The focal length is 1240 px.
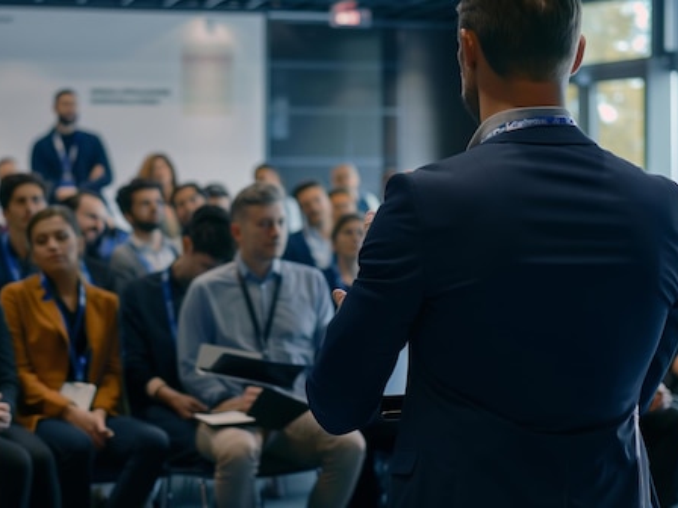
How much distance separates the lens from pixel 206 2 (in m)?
15.9

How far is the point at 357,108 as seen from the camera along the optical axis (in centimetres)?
1698

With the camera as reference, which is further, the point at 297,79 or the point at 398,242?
the point at 297,79

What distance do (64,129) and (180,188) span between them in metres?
3.51

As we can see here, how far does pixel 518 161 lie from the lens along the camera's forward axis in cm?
154

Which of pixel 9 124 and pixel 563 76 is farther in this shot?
pixel 9 124

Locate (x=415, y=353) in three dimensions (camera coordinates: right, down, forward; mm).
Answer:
(96, 125, 1558)

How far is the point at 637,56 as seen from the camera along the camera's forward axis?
1382 centimetres

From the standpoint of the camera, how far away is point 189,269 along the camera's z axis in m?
5.17

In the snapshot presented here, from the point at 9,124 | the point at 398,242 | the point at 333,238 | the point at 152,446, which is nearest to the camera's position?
the point at 398,242

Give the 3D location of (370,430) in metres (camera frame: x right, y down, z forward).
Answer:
(0.13, 0.72, 5.03)

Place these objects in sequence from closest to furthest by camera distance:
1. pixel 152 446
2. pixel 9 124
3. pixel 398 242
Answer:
1. pixel 398 242
2. pixel 152 446
3. pixel 9 124

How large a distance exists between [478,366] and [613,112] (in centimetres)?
1328

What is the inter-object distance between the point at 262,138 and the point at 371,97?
2130 millimetres

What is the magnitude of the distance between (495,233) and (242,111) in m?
14.2

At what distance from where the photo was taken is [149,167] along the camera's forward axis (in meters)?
9.71

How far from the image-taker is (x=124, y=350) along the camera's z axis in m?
4.95

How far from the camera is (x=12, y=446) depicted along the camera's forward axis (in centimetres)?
429

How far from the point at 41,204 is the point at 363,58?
11298 mm

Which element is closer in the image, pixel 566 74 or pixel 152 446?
pixel 566 74

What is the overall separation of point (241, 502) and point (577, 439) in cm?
303

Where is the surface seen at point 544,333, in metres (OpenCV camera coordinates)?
(0.25, 0.10, 1.50)

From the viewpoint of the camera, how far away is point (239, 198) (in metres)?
4.92
